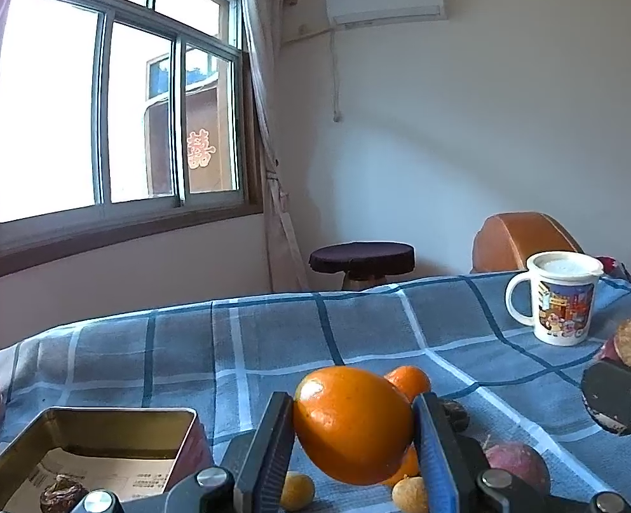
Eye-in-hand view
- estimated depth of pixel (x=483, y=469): 0.07 metres
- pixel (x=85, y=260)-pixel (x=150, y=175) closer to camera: Pixel (x=85, y=260)
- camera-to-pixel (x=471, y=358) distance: 0.39 metres
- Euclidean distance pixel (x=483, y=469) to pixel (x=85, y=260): 1.45 metres
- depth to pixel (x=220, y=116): 2.32 metres
